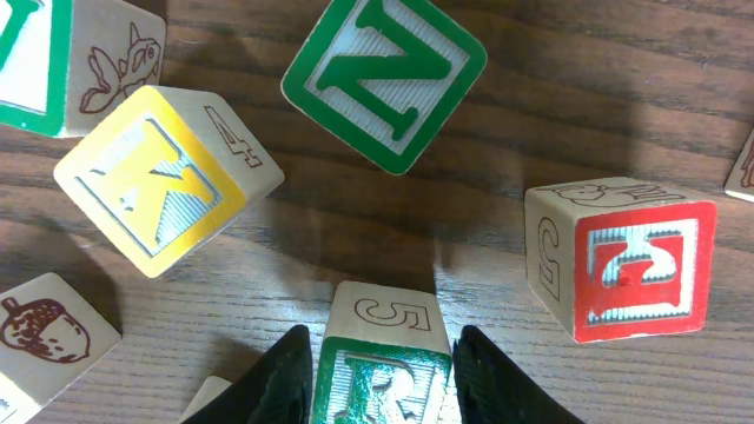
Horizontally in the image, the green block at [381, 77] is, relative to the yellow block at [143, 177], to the right.
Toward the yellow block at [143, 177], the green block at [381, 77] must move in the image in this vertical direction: down.
